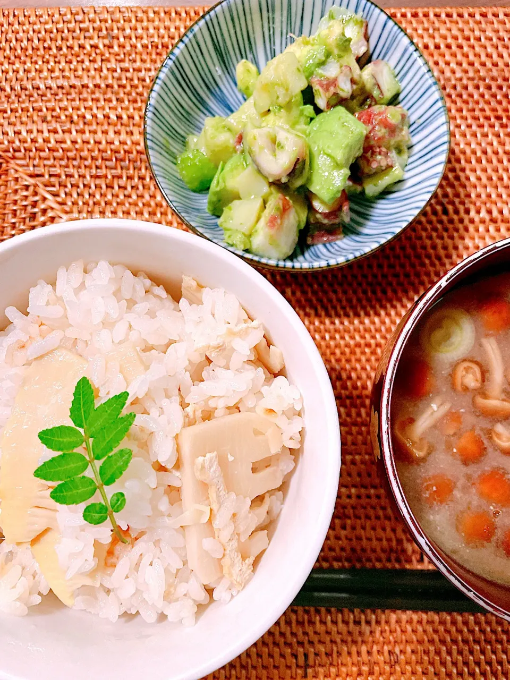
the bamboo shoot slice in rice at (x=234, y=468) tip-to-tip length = 4 cm
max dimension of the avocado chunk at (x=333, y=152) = 3 cm
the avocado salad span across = 7 cm
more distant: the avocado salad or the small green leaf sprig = the avocado salad
